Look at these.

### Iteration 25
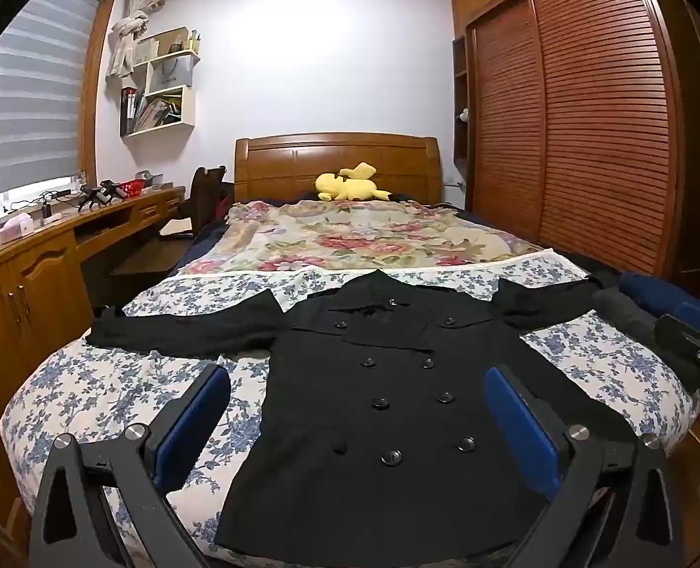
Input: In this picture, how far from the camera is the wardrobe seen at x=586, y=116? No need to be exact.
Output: about 0.7 meters
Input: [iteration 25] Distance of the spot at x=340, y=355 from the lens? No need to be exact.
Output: about 0.5 meters

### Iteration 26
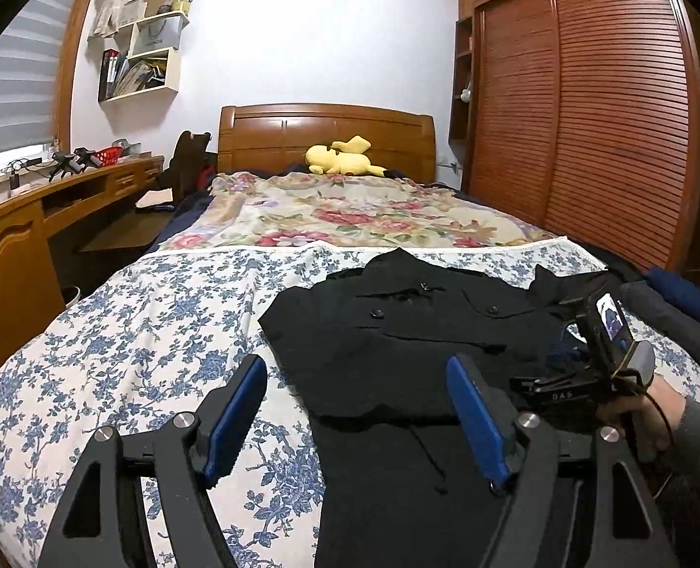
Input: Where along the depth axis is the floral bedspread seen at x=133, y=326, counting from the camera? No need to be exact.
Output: about 0.4 meters
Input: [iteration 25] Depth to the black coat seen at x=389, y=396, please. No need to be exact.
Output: about 0.4 meters
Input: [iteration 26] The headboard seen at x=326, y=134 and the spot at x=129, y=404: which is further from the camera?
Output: the headboard seen at x=326, y=134

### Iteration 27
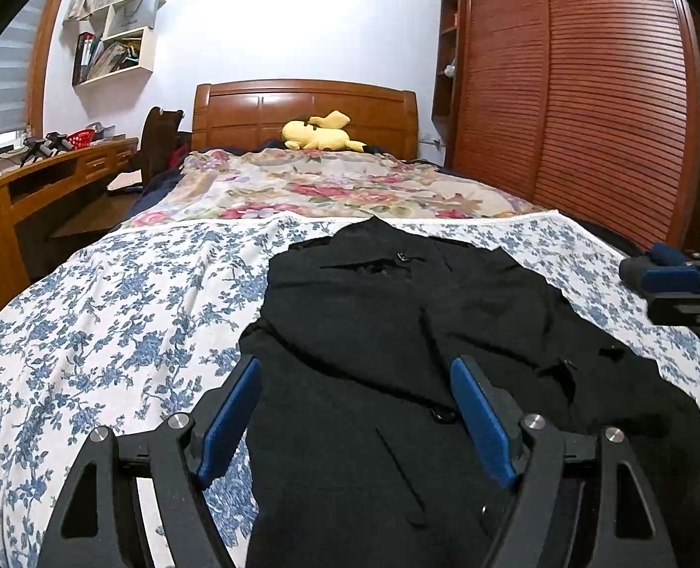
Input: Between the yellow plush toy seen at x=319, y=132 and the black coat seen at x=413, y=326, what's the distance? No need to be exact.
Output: about 1.5 meters
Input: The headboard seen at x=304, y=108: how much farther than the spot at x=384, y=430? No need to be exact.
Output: about 1.4 meters
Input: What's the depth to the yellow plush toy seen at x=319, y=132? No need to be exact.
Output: about 1.5 meters
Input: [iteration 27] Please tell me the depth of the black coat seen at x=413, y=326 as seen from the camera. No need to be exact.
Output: about 0.3 meters
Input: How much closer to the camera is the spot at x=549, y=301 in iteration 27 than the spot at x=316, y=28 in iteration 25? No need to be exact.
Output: 1.2 meters

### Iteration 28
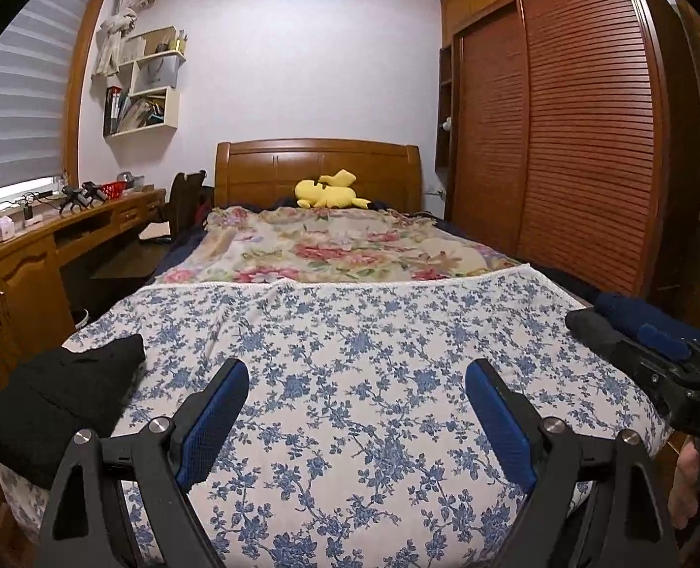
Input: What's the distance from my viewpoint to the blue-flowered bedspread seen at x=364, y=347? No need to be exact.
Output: about 0.6 meters
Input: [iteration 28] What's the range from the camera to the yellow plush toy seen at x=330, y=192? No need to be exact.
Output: about 1.8 meters
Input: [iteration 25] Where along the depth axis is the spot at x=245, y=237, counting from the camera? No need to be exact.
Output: about 1.3 meters
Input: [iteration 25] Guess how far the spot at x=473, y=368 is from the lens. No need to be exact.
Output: about 0.4 meters
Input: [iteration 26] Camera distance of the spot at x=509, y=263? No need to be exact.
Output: about 0.7 meters
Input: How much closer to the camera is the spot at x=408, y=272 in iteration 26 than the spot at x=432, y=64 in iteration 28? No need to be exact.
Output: 1.2 meters
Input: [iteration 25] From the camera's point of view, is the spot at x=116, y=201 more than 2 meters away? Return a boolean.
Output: false
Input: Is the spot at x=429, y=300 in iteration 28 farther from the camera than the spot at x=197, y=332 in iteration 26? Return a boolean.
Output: true
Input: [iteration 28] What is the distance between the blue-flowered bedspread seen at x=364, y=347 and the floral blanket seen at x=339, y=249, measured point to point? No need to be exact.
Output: about 0.7 meters
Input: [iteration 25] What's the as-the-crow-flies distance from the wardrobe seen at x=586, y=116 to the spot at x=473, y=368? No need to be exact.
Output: about 1.1 meters
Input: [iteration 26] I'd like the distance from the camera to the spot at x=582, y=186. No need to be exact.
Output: about 0.9 meters
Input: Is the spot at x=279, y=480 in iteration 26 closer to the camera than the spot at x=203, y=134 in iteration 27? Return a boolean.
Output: true
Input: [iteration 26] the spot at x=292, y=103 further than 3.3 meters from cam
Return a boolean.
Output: false
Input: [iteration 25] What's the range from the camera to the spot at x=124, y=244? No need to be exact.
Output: about 1.3 meters
